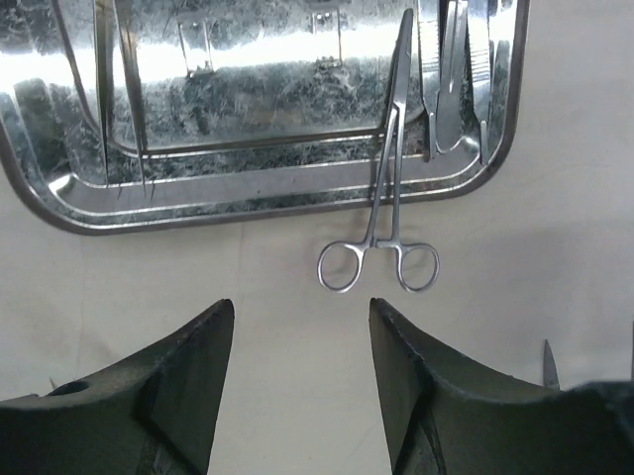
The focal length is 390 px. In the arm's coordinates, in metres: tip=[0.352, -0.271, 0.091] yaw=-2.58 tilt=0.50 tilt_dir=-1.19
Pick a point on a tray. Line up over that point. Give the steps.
Tray: at (236, 109)
Going straight down, the gripper lands at: (294, 238)
Offset right in the image ≈ -0.027 m
Offset up in the image ≈ 0.069 m
Image right, in the arm's axes = (cos(yaw), sin(yaw)) = (cos(-2.58), sin(-2.58)) = (-0.846, -0.533)
Image up, in the arm's axes = (-sin(yaw), cos(yaw)) = (0.533, -0.846)
Move = offset right × image right + offset up × image up = -0.027 × (-0.846, -0.533) + 0.069 × (0.533, -0.846) = (0.060, -0.044) m
Goal = tip + move = (0.352, -0.271) + (0.060, -0.044) = (0.412, -0.315) m
Length of the move = √(0.060² + (-0.044)²) = 0.074 m
Already lined up (within 0.02 m)? 0.074 ≥ 0.02, so no
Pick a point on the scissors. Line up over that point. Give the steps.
Scissors: at (397, 106)
Going straight down, the gripper lands at: (294, 238)
Offset right in the image ≈ 0.053 m
Offset up in the image ≈ 0.071 m
Image right, in the arm's axes = (cos(yaw), sin(yaw)) = (cos(-2.58), sin(-2.58)) = (-0.846, -0.533)
Image up, in the arm's axes = (-sin(yaw), cos(yaw)) = (0.533, -0.846)
Move = offset right × image right + offset up × image up = 0.053 × (-0.846, -0.533) + 0.071 × (0.533, -0.846) = (-0.007, -0.088) m
Goal = tip + move = (0.352, -0.271) + (-0.007, -0.088) = (0.345, -0.359) m
Length of the move = √((-0.007)² + (-0.088)²) = 0.088 m
Already lined up (within 0.02 m)? 0.088 ≥ 0.02, so no
